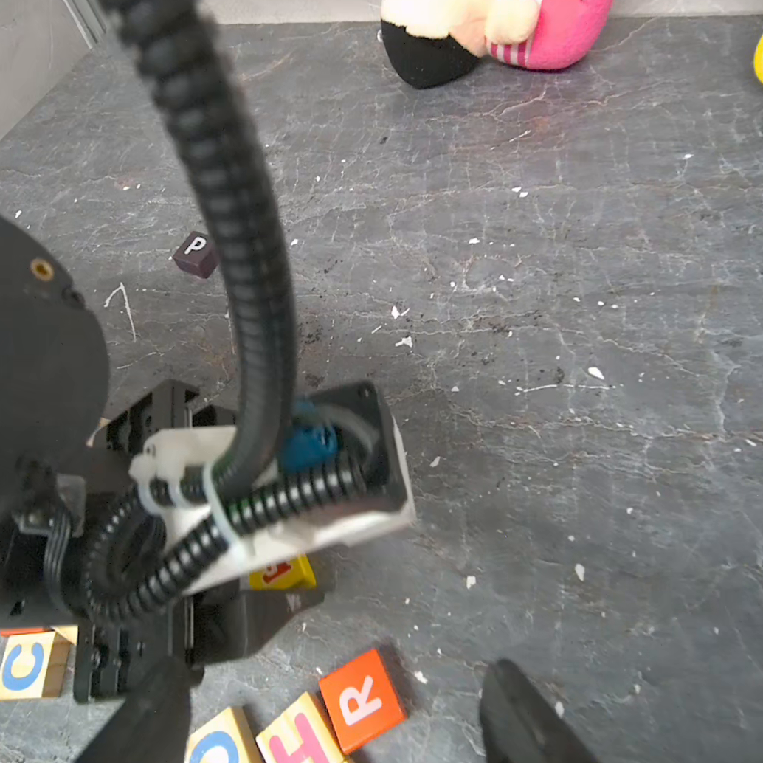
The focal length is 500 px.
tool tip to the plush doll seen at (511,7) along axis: 39.1 cm
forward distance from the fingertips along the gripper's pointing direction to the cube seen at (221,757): 6.8 cm
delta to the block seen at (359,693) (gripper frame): 0.7 cm right; 12.0 cm down; 7.9 cm forward
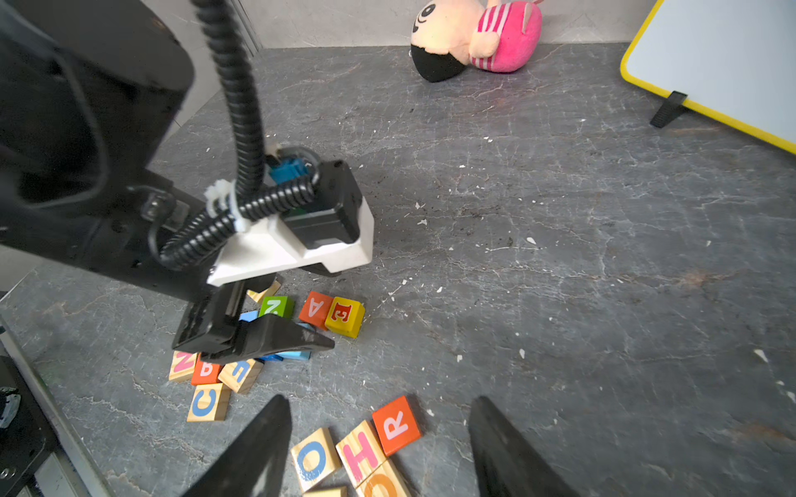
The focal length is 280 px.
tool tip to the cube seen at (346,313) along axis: 15.0 cm
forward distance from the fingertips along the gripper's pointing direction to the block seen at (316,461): 6.1 cm
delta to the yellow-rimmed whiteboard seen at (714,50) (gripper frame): 31.0 cm right; 12.6 cm up; 25.3 cm forward
